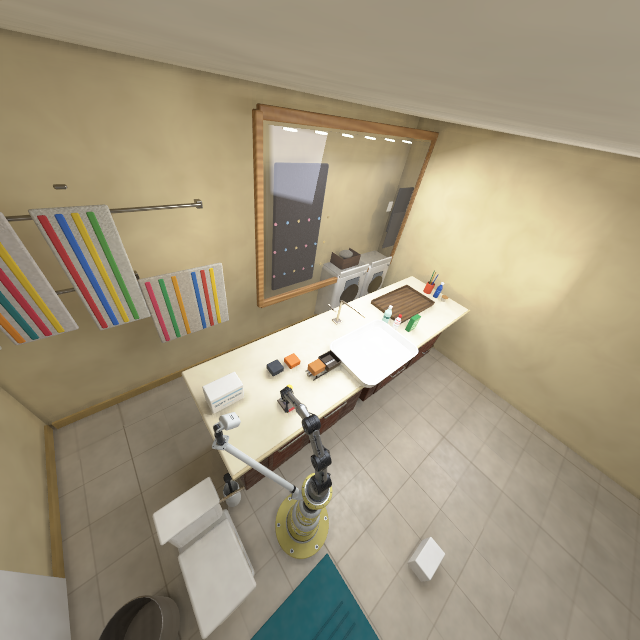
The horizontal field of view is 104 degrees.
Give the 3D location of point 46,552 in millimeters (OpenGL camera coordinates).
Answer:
(-1744, -1483, -1591)

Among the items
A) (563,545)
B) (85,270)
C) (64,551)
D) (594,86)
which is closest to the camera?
(594,86)

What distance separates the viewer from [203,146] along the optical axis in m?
1.756

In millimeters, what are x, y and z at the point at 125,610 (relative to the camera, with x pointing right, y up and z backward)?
(-1081, -1614, -1387)

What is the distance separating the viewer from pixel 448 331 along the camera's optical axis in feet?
11.458

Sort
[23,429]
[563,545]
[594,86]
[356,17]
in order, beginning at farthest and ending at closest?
[563,545] → [23,429] → [594,86] → [356,17]

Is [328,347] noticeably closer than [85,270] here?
No

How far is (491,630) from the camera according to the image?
5.590 feet

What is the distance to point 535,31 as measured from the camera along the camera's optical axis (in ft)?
0.321

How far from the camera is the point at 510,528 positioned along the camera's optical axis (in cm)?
216.5

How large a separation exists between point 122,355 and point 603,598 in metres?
4.392

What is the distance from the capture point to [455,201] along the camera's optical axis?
2888 mm

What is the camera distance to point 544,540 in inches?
84.10

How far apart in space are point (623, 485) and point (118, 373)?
17.017 ft

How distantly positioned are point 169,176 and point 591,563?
447.5 cm

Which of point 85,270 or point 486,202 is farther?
point 486,202

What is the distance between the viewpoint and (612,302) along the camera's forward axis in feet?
7.234

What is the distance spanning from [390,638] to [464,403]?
2231mm

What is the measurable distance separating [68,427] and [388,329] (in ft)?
10.083

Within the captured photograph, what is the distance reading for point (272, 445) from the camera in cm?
153.4

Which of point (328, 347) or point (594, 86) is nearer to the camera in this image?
point (594, 86)

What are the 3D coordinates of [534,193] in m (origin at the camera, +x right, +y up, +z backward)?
(2.026, 1.195, -2.357)

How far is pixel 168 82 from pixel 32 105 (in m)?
0.671
